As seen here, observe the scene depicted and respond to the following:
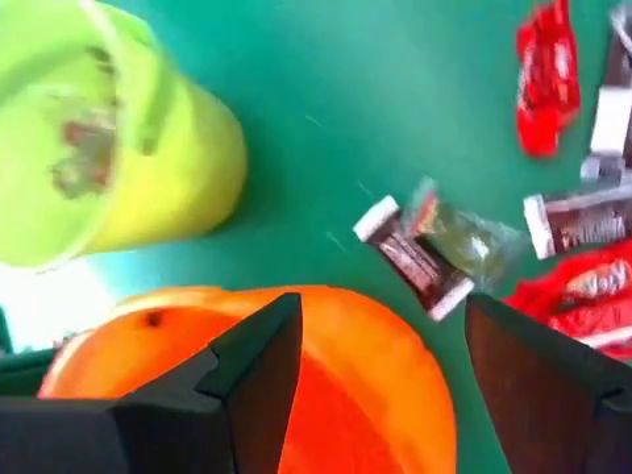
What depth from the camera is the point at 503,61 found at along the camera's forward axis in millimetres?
231

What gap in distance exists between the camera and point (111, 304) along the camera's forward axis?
0.361 m

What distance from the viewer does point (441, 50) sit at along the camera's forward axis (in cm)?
24.6

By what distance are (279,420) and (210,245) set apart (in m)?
0.245

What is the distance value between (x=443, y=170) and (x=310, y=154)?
88mm

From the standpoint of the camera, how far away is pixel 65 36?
0.252 meters

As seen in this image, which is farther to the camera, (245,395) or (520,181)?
(520,181)

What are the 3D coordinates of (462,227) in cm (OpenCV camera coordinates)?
(8.3, -0.6, 23.6)

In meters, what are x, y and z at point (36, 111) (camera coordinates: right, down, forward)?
(-0.168, -0.076, 0.271)

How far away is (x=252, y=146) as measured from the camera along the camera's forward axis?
0.992 feet

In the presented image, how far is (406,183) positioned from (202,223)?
13.5 cm

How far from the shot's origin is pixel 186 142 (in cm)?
23.4

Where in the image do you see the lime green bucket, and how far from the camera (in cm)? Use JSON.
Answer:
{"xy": [91, 137], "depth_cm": 27.5}

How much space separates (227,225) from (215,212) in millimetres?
26

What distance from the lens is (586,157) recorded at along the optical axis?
0.211 meters

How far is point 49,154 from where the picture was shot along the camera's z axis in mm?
272

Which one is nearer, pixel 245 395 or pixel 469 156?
pixel 245 395

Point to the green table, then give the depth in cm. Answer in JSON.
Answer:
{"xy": [348, 105], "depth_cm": 27.2}

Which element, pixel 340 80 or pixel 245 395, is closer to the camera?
pixel 245 395

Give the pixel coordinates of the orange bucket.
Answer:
(323, 362)
